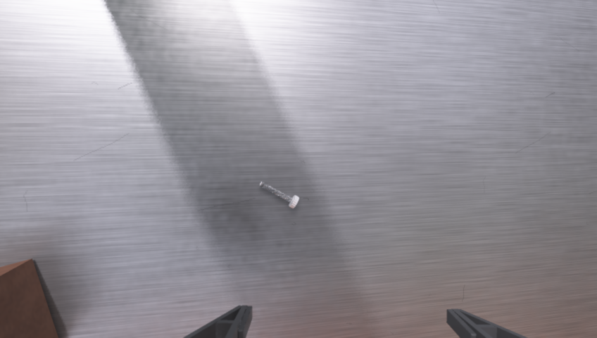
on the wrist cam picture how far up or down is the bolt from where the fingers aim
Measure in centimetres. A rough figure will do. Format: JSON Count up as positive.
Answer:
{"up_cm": 5}
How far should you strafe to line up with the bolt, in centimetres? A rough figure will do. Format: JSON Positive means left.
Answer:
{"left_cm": 3}
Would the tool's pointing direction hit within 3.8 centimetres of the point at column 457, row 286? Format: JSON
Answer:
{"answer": false}
